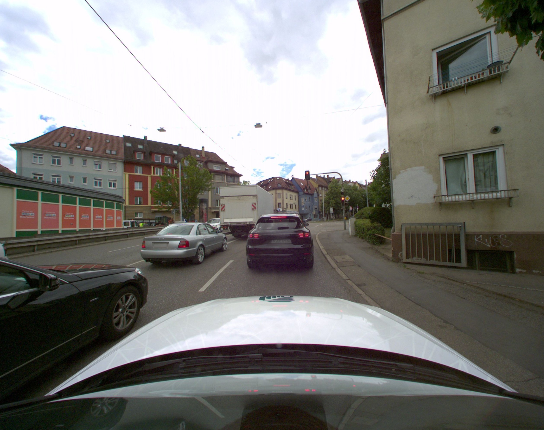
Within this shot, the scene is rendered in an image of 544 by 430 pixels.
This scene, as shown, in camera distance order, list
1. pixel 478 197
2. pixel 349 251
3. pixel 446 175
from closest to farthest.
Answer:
pixel 478 197 < pixel 446 175 < pixel 349 251

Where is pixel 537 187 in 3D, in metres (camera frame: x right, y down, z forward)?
(6.03, -0.61, 4.72)

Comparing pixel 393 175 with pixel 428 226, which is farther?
pixel 393 175

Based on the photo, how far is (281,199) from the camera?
69327 millimetres

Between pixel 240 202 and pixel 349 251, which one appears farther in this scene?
pixel 240 202

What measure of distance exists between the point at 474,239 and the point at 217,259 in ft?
24.9

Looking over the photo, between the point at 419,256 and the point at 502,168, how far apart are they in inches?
111

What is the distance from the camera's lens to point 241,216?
13480mm

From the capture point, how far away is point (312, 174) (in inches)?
889

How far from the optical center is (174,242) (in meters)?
6.30

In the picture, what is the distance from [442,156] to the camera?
572 centimetres

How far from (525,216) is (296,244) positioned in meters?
5.32

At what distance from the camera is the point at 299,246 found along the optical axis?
18.3ft

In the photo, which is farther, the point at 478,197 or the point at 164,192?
the point at 164,192

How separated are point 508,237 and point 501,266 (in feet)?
2.43

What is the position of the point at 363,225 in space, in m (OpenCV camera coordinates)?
(4.33, 0.49, 9.83)

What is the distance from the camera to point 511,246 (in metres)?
4.86

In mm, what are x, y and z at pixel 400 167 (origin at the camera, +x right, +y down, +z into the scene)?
(3869, -1402, 6267)

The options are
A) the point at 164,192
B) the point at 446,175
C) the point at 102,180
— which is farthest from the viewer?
the point at 102,180

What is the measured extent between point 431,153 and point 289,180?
73294mm

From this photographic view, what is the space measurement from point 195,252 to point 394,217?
628cm

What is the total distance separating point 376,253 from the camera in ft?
23.8

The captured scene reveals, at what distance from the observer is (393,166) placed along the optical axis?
6369mm
